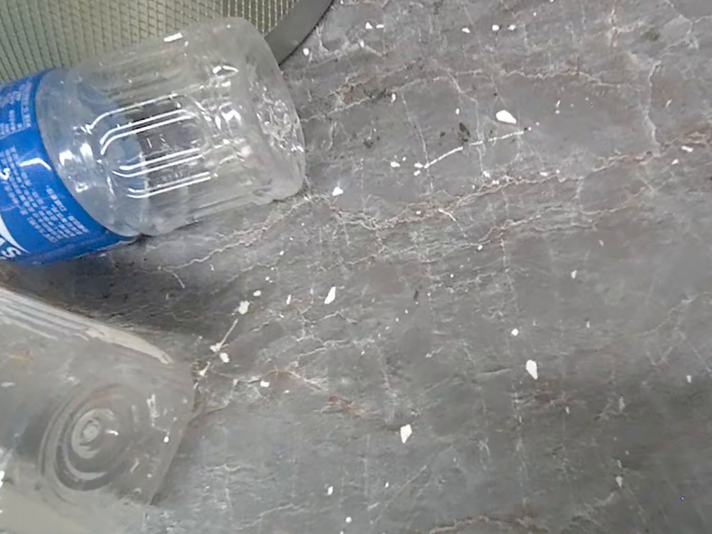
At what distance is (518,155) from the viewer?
24.8cm

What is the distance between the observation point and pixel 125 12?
0.852ft

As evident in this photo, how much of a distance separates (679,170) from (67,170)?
0.735 ft

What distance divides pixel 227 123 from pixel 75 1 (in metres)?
0.075

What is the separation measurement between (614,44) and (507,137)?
0.205 ft

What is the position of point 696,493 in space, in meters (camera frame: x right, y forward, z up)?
(0.110, 0.174, -0.069)

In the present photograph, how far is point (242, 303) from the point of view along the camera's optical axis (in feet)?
0.857

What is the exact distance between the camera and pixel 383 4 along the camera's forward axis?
0.305 m

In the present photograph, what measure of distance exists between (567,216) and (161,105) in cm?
15.1

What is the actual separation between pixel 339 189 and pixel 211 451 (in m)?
0.111

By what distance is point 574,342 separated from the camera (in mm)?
208

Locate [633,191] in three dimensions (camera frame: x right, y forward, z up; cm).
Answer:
(10.9, 22.4, 2.8)

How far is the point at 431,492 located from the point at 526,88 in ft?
0.534

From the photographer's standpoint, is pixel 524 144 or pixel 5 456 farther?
pixel 524 144

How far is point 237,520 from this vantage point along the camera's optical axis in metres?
0.223

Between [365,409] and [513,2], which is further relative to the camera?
[513,2]

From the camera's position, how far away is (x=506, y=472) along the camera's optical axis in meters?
0.198

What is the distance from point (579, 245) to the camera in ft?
0.729

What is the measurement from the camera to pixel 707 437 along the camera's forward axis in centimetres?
17.9

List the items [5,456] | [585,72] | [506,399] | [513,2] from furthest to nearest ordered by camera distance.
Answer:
[513,2] > [585,72] > [506,399] > [5,456]

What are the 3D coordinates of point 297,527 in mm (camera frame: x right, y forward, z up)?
(-19, 215, -86)

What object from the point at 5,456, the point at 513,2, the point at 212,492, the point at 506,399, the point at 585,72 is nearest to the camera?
the point at 5,456
